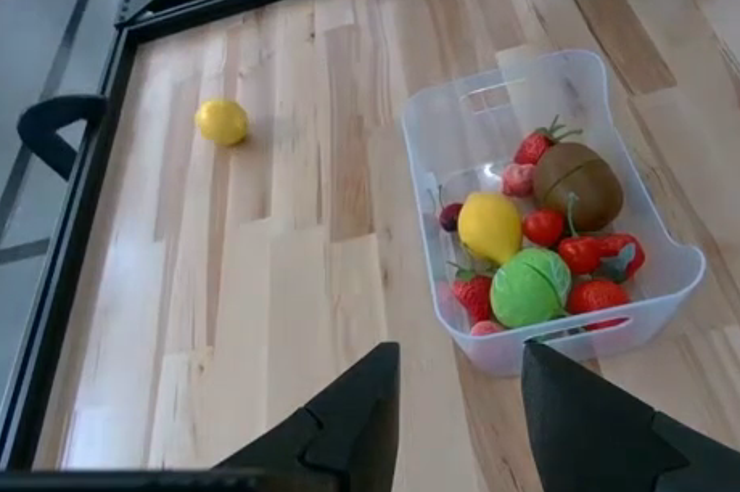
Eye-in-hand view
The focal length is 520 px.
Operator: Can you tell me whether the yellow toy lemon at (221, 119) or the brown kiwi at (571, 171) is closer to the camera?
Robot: The brown kiwi.
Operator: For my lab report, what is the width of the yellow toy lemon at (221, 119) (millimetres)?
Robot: Approximately 44 millimetres.
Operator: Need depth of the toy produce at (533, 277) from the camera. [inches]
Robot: Approximately 11.9 inches.
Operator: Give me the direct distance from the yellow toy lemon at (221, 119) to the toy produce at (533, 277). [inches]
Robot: Approximately 13.2 inches.
